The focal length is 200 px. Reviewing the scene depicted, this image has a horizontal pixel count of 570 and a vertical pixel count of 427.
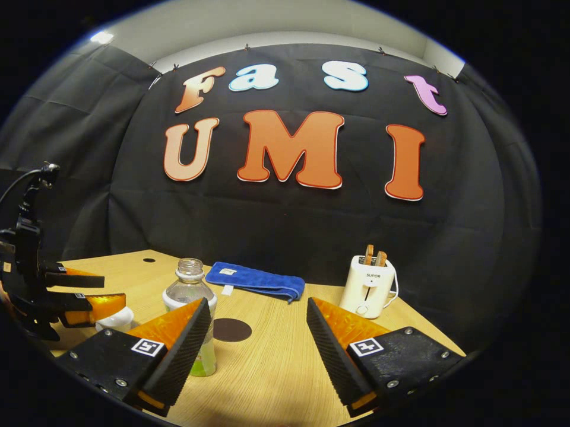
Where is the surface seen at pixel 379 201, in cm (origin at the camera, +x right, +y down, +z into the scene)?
(32.5, -4.8, 59.7)

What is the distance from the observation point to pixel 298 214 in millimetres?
647

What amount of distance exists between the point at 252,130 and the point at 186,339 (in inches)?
28.60

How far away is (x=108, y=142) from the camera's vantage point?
0.656 m

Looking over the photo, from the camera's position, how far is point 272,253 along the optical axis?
0.667 meters

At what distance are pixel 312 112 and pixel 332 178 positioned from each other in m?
0.300

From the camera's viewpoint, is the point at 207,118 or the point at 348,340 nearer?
the point at 348,340

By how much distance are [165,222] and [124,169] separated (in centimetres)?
49.1

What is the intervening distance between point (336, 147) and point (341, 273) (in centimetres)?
49.7

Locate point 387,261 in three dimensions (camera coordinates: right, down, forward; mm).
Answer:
(313, 158, 502)

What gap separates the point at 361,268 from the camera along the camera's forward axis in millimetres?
435

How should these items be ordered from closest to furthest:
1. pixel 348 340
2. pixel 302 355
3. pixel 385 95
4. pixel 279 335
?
pixel 348 340
pixel 302 355
pixel 279 335
pixel 385 95

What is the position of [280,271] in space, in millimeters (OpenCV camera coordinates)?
(-12, 240, 668)

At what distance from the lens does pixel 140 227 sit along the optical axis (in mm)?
745

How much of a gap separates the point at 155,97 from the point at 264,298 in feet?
4.510

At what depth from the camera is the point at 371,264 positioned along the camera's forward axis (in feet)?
1.793

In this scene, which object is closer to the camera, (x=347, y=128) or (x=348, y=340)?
(x=348, y=340)

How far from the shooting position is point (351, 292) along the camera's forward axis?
0.426 meters

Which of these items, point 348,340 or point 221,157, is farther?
point 221,157

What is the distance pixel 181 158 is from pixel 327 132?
23.75 inches

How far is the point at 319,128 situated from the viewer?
0.621m

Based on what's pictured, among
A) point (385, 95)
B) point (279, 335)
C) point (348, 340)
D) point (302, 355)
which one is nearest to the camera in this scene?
point (348, 340)

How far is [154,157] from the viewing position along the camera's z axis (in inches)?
28.82
